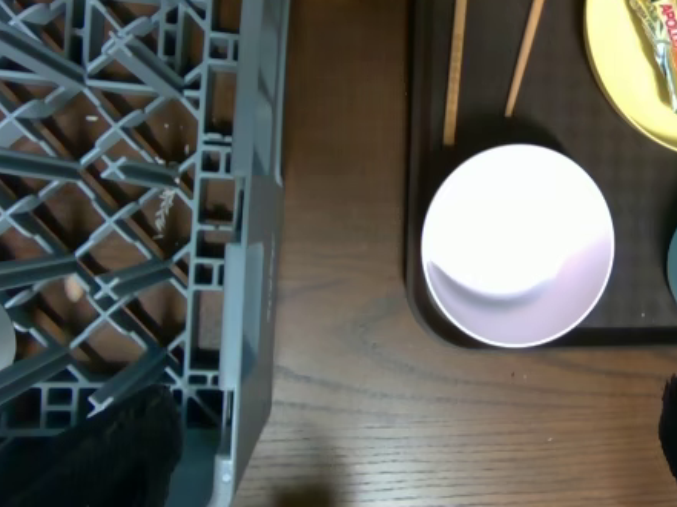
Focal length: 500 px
1. Identify whether the grey dish rack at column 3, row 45 is left or right of the gripper in the image.
left
2. Tell me whether the jaws would still fall short of the grey dish rack once pushed 400 mm along their axis. Answer yes or no.
no
3. Going by the picture from the wrist, should the gripper shift up or shift down to point at the grey dish rack?
up
